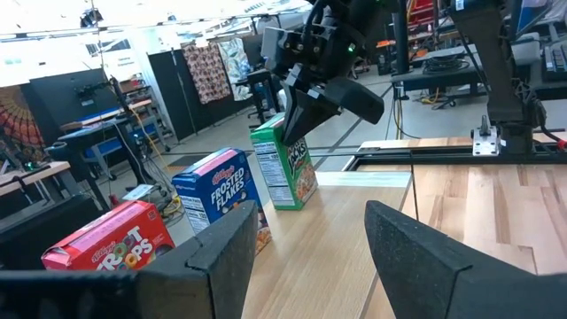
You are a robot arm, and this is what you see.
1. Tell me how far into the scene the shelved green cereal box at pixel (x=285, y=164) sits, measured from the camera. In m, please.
0.380 metres
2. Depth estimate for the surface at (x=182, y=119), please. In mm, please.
5447 millimetres
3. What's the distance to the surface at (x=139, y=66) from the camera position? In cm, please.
482.7 centimetres
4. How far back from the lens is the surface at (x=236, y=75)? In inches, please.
228.6 inches
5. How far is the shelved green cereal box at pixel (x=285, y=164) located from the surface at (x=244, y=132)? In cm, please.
458.0 centimetres
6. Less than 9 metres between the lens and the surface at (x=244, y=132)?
yes
